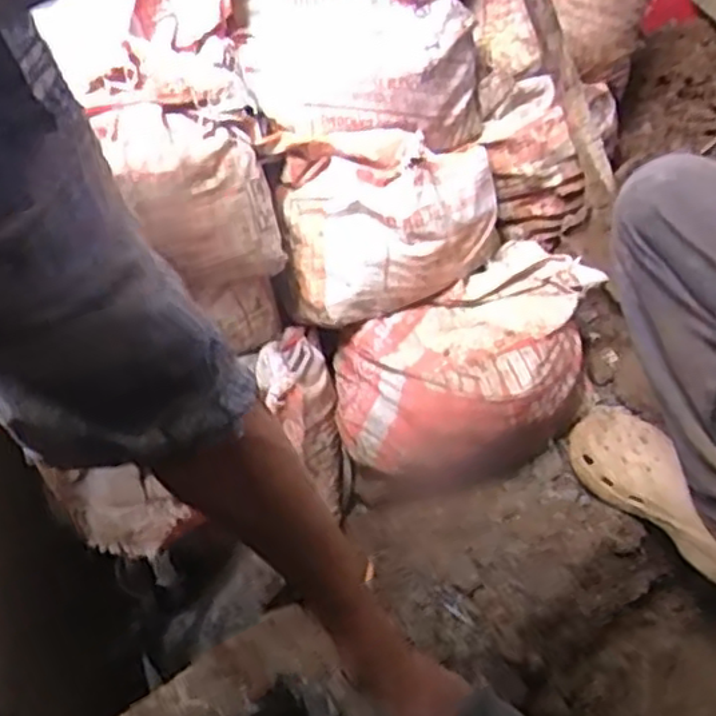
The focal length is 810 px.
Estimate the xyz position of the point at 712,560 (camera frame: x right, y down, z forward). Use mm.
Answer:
(392, 223, 875)

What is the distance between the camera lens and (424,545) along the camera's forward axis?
911mm

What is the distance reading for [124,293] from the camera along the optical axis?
0.485m

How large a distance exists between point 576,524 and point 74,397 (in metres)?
0.626

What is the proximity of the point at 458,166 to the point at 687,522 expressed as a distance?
517mm

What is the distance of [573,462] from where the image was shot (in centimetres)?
95.3

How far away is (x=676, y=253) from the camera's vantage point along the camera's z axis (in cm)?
72.8

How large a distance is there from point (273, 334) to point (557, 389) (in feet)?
1.145

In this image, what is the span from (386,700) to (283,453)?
0.232 metres

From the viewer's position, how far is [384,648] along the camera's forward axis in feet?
2.093

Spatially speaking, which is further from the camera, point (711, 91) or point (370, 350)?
point (711, 91)

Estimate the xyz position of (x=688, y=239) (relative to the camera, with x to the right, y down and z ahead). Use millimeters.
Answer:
(290, -103, 713)

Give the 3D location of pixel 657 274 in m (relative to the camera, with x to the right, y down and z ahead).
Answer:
(0.275, -0.076, 0.745)

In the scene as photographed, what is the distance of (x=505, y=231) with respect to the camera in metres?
1.169

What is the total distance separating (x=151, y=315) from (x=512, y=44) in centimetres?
81.0

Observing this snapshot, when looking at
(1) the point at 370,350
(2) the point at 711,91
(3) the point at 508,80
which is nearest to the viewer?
(1) the point at 370,350

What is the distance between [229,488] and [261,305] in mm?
413

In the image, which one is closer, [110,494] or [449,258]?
[110,494]

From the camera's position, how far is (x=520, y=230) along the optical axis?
119.4 cm

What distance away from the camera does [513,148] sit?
113.4cm

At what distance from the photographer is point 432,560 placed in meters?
0.893

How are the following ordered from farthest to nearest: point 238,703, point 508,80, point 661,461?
point 508,80 → point 661,461 → point 238,703

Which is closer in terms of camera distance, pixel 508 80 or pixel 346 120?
pixel 346 120
